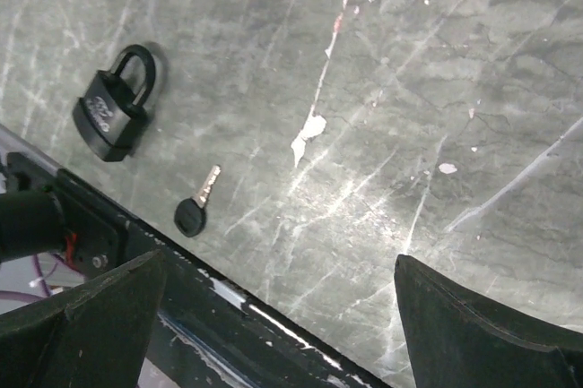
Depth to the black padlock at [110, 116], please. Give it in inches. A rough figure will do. 12 inches
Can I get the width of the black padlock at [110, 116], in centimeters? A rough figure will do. 5 centimeters
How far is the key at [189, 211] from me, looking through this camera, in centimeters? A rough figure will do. 29 centimeters
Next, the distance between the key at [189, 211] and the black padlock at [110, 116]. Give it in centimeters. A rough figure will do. 9 centimeters
